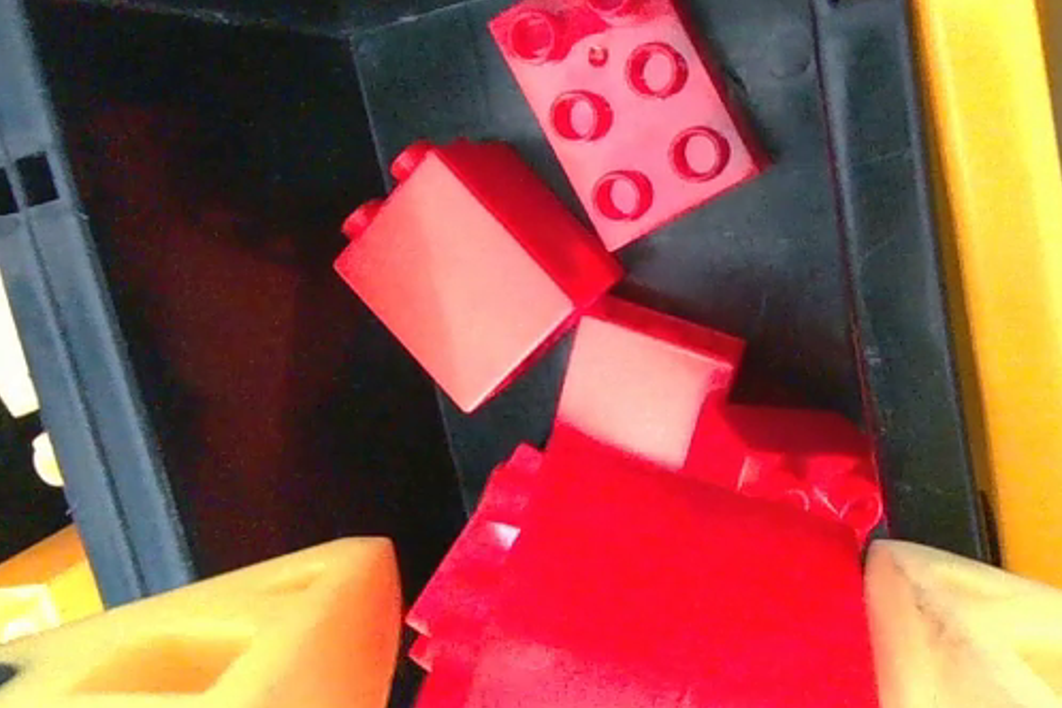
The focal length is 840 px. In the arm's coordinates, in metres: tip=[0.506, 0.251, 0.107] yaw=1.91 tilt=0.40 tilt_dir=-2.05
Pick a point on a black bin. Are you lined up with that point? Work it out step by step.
Black bin: at (847, 197)
Spot straight below the gripper: (725, 403)
Error right in the picture: about 0.020 m
Error up in the picture: about 0.043 m
Picture right, in the arm's axes = (cos(yaw), sin(yaw)) = (cos(1.91), sin(1.91)) = (-0.333, 0.943)
Picture up, in the arm's axes = (-sin(yaw), cos(yaw)) = (-0.943, -0.333)
Move = error right * picture right + error up * picture up = 0.020 * (-0.333, 0.943) + 0.043 * (-0.943, -0.333) = (-0.047, 0.005) m
New position = tip + move = (0.506, 0.251) + (-0.047, 0.005) = (0.459, 0.256) m
Distance to move = sqrt((-0.047)^2 + 0.005^2) = 0.047 m
Lined up (within 0.02 m)? 0.047 >= 0.02, so no
